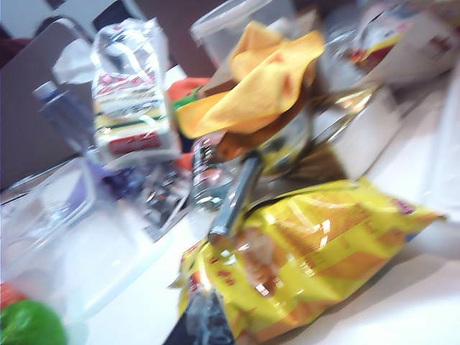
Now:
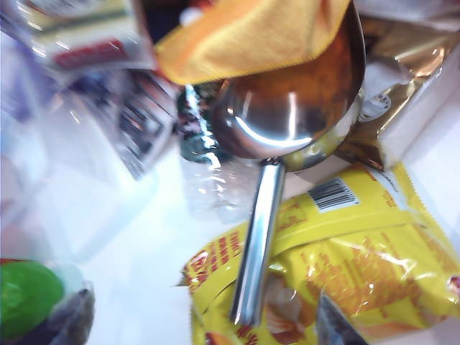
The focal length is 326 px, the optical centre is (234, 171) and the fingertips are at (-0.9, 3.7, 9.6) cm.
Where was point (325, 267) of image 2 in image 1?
[291, 214]
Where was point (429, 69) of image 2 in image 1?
[362, 103]
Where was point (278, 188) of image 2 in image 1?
[254, 171]
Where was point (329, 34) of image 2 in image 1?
[291, 98]
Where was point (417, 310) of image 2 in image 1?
[375, 236]
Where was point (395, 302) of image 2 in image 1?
[351, 229]
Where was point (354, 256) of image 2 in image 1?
[312, 203]
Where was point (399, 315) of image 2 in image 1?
[359, 243]
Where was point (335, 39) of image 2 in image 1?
[297, 102]
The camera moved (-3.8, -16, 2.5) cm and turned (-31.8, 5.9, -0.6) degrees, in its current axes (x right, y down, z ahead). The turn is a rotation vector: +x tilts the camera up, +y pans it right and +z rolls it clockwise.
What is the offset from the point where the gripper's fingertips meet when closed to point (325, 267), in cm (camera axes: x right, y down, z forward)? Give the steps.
Match in image 1: (291, 214)
Lens distortion: small
Without the rotation = (291, 214) rotated by (31.8, -5.9, 0.6) degrees = (260, 25)
Shift in y = 25 - 267 = -242 px
Pixels from centre = 25 - 171 = -146 px
Depth = (focal length * move down - pixels from centre * move ahead) / shift = (326 * (-16) - (-146) * 2.5) / (-242) = (-5216 - (-365)) / (-242) = -4851 / (-242) = 20.0 cm
Right of the camera = (x - centre x) * depth / focal length = (325 - 234) * 20.0 / 326 = 5.6 cm
Down from the camera = (y - centre y) * depth / focal length = (267 - 171) * 20.0 / 326 = 5.9 cm
From the fingertips = (right, down, depth) - fingertips = (5.6, 5.9, 20.0) - (-0.9, 3.7, 9.6) = (6.5, 2.2, 10.4) cm
Would closing now pinch that exact spot? no
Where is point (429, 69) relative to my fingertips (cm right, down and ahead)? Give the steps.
Match in image 1: (362, 103)
Lens distortion: small
Without the rotation = (362, 103) rotated by (31.8, -5.9, 0.6) degrees = (362, -128)
Shift in y = -128 - 69 = -197 px
Pixels from centre = -128 - 171 = -299 px
Depth = (focal length * move down - pixels from centre * move ahead) / shift = (326 * (-16) - (-299) * 2.5) / (-197) = (-5216 - (-747.5)) / (-197) = -4468.5 / (-197) = 22.7 cm
Right of the camera = (x - centre x) * depth / focal length = (429 - 234) * 22.7 / 326 = 13.6 cm
Down from the camera = (y - centre y) * depth / focal length = (69 - 171) * 22.7 / 326 = -7.1 cm
From the fingertips = (right, down, depth) - fingertips = (13.6, -7.1, 22.7) - (-0.9, 3.7, 9.6) = (14.5, -10.8, 13.1) cm
Would closing now pinch that exact spot? no
